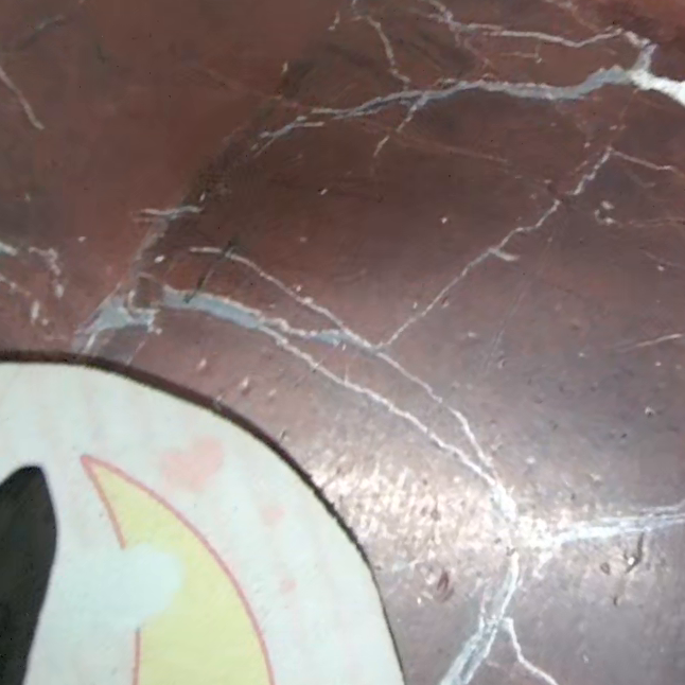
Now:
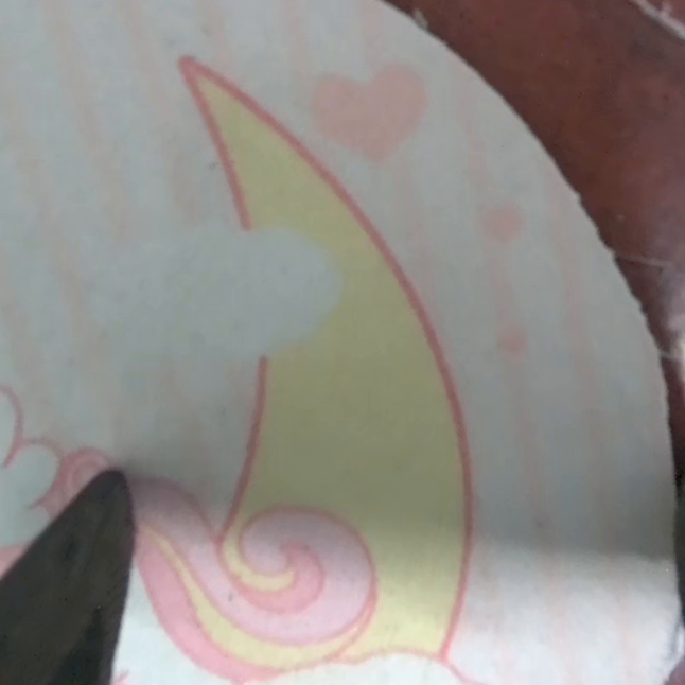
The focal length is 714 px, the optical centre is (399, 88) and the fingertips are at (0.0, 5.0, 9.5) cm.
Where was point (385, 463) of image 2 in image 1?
[219, 682]
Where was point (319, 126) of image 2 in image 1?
[162, 479]
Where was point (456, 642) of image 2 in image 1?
out of view
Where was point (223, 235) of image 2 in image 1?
[108, 556]
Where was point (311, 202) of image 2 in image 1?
[160, 524]
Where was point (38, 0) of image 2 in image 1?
out of view
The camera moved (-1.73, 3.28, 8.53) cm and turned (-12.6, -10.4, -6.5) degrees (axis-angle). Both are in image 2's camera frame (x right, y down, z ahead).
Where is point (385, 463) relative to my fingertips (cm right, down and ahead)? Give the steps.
Match in image 1: (219, 682)
Lens distortion: small
Without the rotation = (219, 682) rotated by (12.6, 10.4, 6.5) degrees = (320, 428)
Disparity in x = 320 - 385 = -65 px
Pixels from centre = 320 - 399 = -79 px
Depth = (focal length * move right - pixels from centre * move ahead) / disparity = (714 * (-1.73) - (-79) * 8.53) / (-65) = (-1235.22 - (-673.87)) / (-65) = -561.35 / (-65) = 8.6 cm
Right of the camera: about -0.2 cm
Down from the camera: about 4.2 cm
From the fingertips = (right, down, depth) - fingertips = (-0.2, 4.2, 8.6) - (0.0, 5.0, 9.5) = (-0.2, -0.8, -0.9) cm
Between the fingers? maybe
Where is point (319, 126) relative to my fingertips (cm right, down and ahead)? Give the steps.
Match in image 1: (162, 479)
Lens distortion: small, but non-square pixels can throw off triangulation
Estimated depth: about 8.4 cm
Right of the camera = (x - centre x) * depth / focal length = (319 - 399) * 8.4 / 714 = -0.9 cm
Down from the camera = (y - centre y) * depth / focal length = (126 - 88) * 8.4 / 714 = 0.4 cm
From the fingertips = (right, down, depth) - fingertips = (-0.9, 0.4, 8.4) - (0.0, 5.0, 9.5) = (-0.9, -4.6, -1.1) cm
Between the fingers? no
